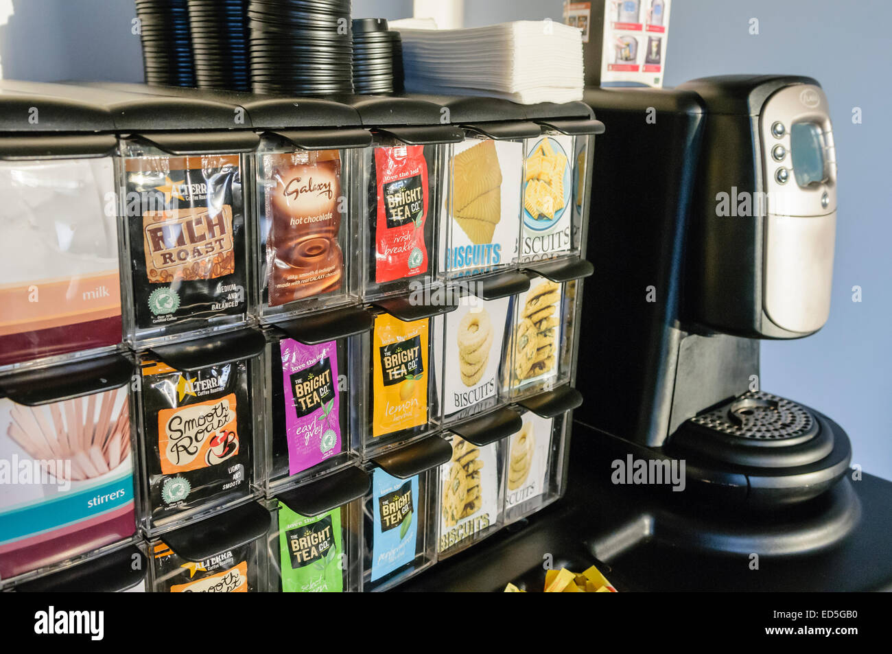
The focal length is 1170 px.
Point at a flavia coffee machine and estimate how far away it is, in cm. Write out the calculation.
Pixel: (711, 282)
Edge pixels: (707, 79), (722, 503)
Apparent size = sqrt((722 - 707)^2 + (503 - 79)^2) = 424 px
Physical size ≈ 42.9 cm
Depth = focal length * physical size / apparent size = 1170 * 42.9 / 424 = 118.4 cm
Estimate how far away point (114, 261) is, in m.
0.86
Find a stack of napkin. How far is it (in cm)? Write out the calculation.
Pixel: (497, 62)
Edge pixels: (404, 58), (580, 63)
Apparent size = sqrt((580 - 404)^2 + (63 - 58)^2) = 176 px
Physical size ≈ 16.5 cm
Depth = focal length * physical size / apparent size = 1170 * 16.5 / 176 = 109.7 cm
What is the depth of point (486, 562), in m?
1.13
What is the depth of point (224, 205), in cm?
90.1
